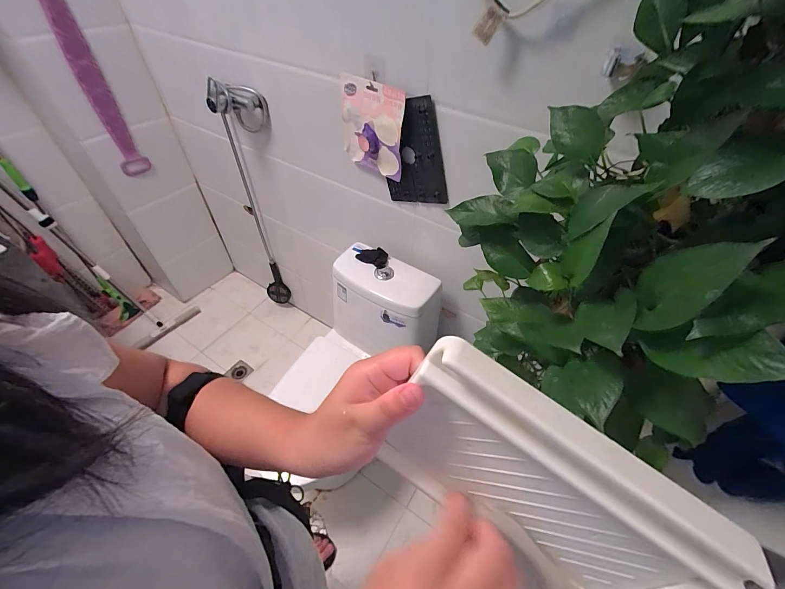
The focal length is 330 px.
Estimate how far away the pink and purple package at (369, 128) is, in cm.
87.8
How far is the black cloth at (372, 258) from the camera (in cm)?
108.9
